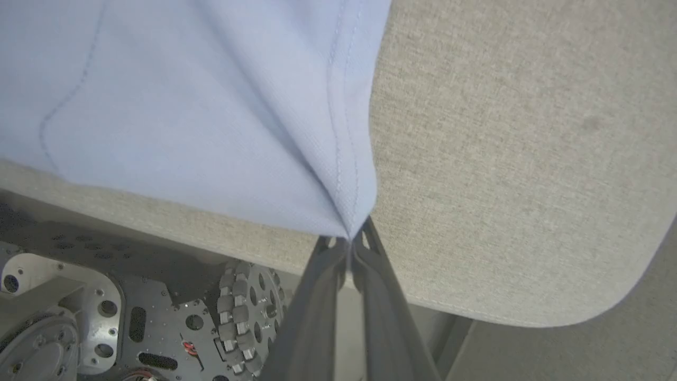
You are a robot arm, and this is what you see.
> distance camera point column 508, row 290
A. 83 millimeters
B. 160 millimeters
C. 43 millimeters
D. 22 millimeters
B. 160 millimeters
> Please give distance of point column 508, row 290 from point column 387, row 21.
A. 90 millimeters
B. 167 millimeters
B. 167 millimeters
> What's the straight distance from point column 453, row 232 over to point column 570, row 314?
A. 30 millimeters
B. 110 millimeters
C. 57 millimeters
B. 110 millimeters
